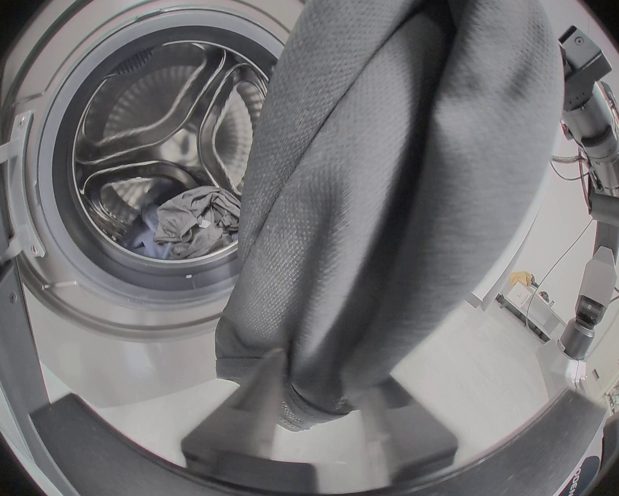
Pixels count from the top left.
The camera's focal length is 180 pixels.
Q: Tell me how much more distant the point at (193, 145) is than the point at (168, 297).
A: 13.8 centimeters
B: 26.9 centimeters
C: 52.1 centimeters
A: A
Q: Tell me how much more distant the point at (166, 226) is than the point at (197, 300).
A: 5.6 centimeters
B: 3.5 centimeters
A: A
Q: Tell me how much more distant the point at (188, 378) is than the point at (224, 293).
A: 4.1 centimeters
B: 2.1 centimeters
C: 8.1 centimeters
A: A
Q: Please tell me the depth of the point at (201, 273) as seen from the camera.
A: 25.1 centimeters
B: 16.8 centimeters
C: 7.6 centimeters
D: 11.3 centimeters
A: A
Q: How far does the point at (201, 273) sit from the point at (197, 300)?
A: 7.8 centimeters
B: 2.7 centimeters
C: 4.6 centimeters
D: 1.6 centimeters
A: C
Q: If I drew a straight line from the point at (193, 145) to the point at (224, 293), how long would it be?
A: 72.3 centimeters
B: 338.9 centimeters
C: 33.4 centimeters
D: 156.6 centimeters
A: C
